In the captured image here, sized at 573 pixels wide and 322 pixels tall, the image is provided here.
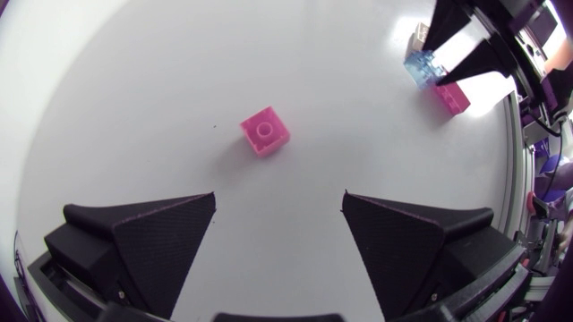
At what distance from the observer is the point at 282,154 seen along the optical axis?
0.183 metres

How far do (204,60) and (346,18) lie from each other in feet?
0.679

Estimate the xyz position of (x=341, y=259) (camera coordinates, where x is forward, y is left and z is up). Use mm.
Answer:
(152, -57, -100)

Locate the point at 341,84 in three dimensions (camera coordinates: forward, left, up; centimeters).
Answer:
(20.4, -6.9, 6.5)

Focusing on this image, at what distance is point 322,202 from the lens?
0.554ft

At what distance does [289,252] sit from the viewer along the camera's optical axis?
157mm

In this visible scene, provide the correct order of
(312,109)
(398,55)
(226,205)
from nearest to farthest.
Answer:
(226,205)
(312,109)
(398,55)

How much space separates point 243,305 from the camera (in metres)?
0.141

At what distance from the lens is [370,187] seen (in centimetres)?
17.1

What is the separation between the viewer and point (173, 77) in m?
0.217

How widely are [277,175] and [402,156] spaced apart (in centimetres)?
12.7

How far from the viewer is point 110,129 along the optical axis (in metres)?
0.200

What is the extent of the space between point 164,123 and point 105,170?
10.5cm

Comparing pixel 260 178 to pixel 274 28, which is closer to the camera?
pixel 260 178

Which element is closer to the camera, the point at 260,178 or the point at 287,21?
the point at 260,178

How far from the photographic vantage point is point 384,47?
0.222 m

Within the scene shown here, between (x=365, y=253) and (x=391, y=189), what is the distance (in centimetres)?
11.4

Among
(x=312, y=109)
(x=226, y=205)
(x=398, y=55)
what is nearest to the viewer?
(x=226, y=205)

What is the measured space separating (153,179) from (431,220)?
0.718 feet

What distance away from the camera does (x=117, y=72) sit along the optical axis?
0.756ft

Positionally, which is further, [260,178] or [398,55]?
[398,55]

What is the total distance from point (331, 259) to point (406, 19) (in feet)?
1.231

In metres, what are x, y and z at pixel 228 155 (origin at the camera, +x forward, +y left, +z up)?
(0.185, 0.045, -0.009)
